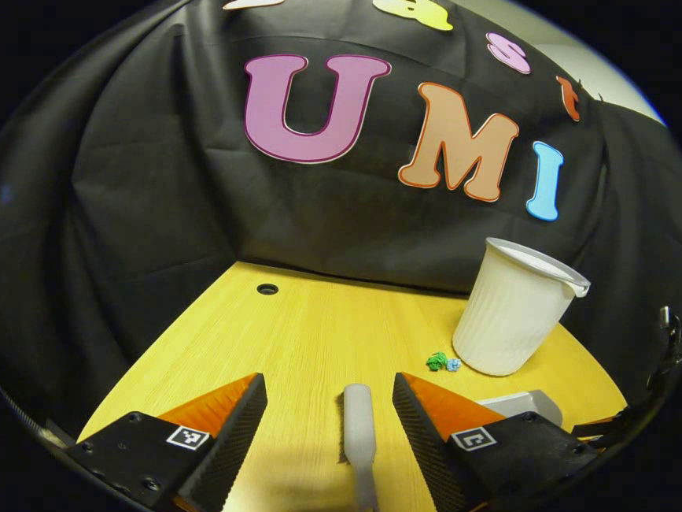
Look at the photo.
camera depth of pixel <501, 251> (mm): 359
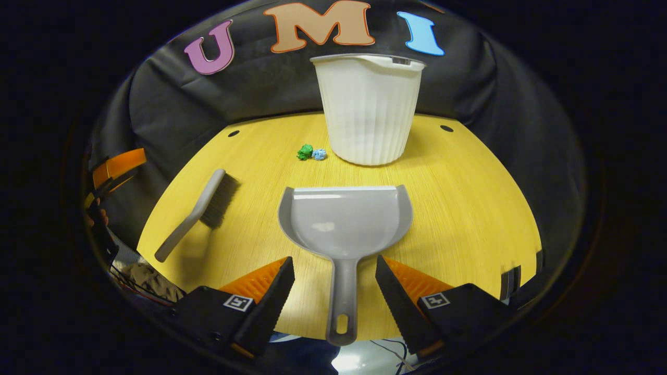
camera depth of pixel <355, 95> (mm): 210
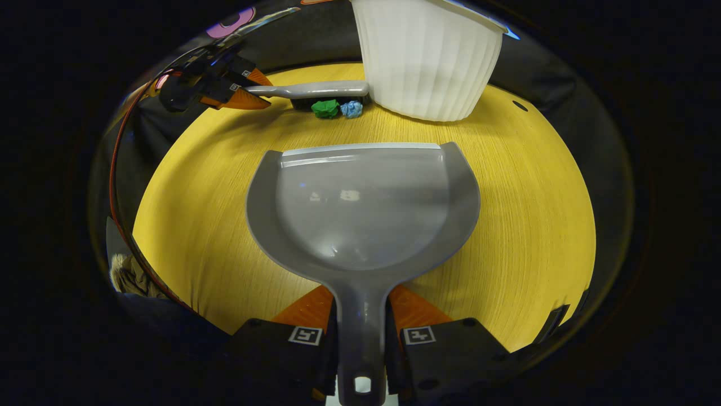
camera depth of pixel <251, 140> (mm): 215
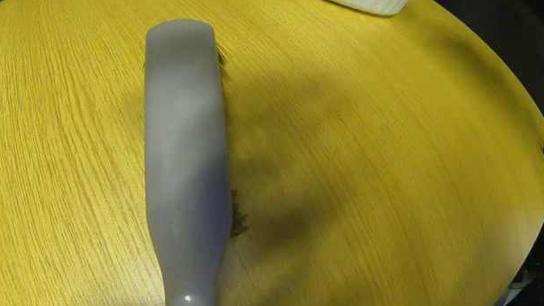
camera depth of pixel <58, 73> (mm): 148
